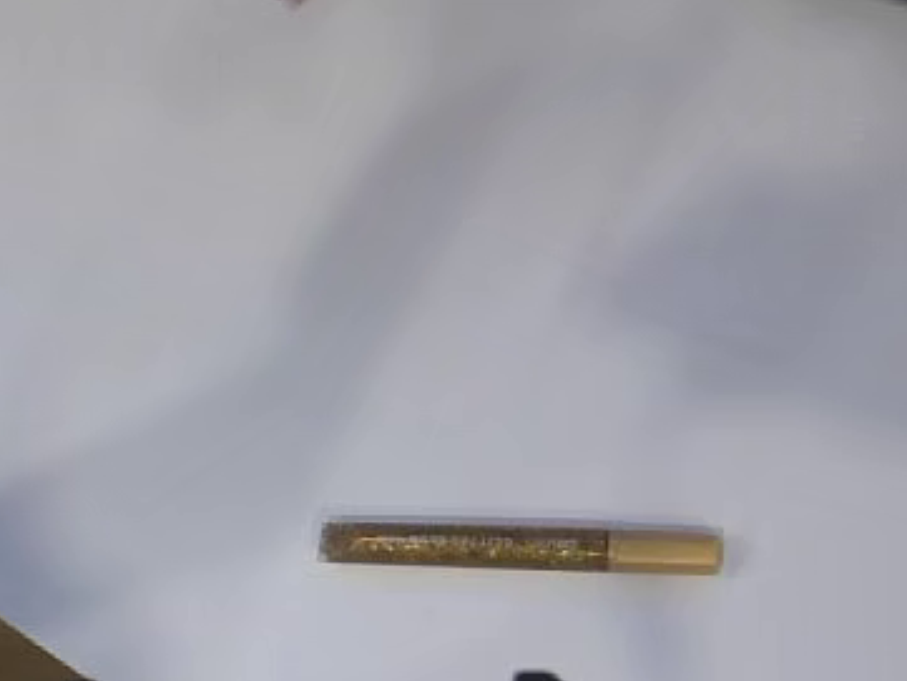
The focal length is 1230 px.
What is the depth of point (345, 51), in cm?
45.0
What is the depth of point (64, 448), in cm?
47.8
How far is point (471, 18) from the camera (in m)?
0.433
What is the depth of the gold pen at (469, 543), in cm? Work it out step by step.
Actual span ≈ 13.1 cm
Opposite edges: (320, 540), (724, 550)
Apparent span = √((724 − 320)² + (550 − 540)²) = 404 px
Distance from the camera = focal length × actual span ÷ apparent span = 1230 × 13.1 ÷ 404 = 39.9 cm
